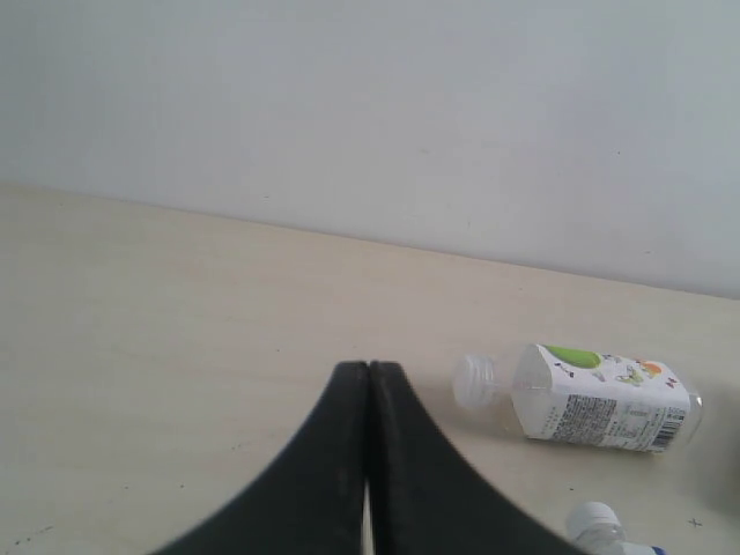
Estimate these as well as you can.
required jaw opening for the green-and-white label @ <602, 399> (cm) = 6.9
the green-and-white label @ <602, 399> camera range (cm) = 41.5
